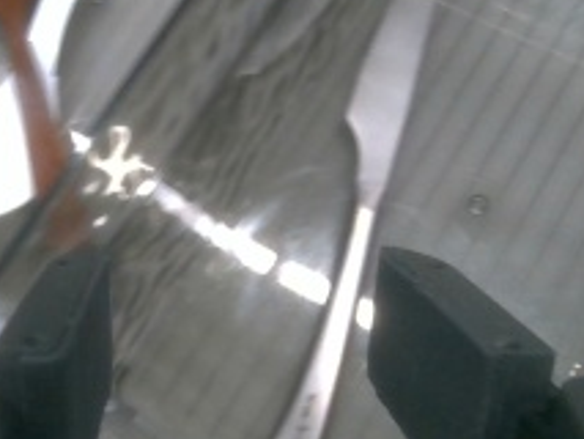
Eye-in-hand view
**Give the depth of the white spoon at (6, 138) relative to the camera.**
approximately 20.7 centimeters

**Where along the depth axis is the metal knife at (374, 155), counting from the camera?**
approximately 22.7 centimeters

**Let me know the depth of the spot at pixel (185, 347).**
approximately 20.4 centimeters

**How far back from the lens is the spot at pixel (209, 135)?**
approximately 23.0 centimeters

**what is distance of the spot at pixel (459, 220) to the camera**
approximately 22.4 centimeters

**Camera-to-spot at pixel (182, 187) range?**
approximately 22.3 centimeters

